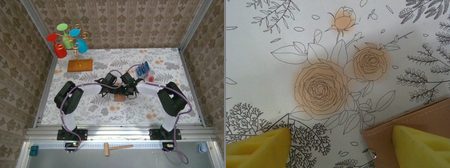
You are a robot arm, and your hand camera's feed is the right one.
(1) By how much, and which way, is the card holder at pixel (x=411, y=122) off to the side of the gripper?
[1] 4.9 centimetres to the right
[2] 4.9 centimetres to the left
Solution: 1
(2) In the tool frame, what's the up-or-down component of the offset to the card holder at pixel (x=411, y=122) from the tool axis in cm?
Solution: 0.6 centimetres up
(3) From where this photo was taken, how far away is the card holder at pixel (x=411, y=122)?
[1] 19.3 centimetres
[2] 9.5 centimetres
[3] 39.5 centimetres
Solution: 2
